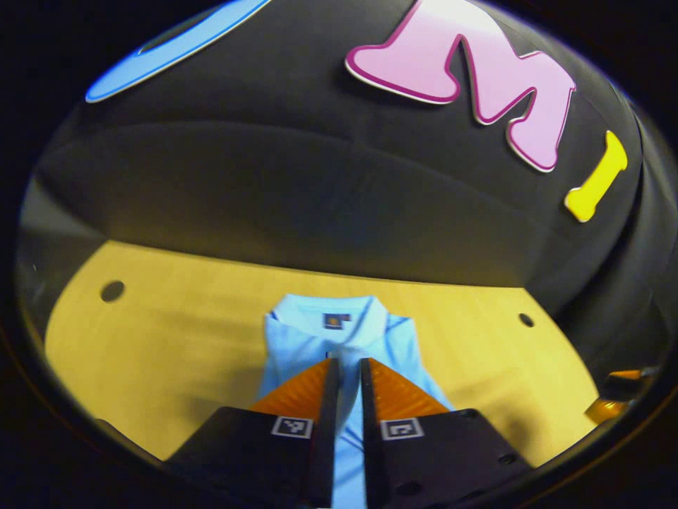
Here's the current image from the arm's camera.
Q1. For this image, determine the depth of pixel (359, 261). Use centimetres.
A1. about 33.9 cm

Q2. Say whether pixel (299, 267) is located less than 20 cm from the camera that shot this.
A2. no

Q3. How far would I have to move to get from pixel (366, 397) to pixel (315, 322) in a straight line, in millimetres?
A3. about 208 mm

